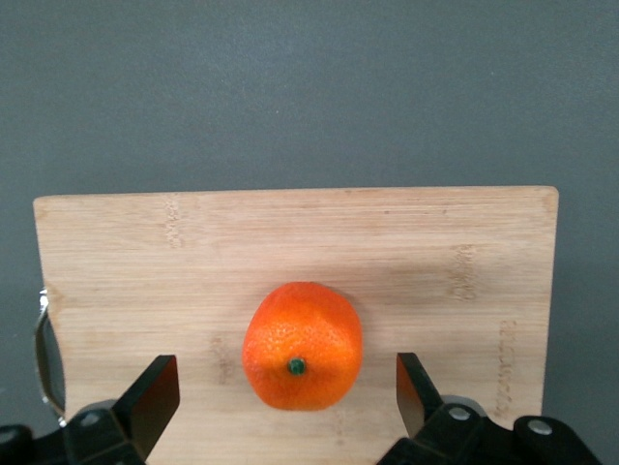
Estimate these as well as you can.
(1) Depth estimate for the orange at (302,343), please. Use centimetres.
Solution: I'd say 19 centimetres.
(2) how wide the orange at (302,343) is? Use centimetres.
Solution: The orange at (302,343): about 7 centimetres.
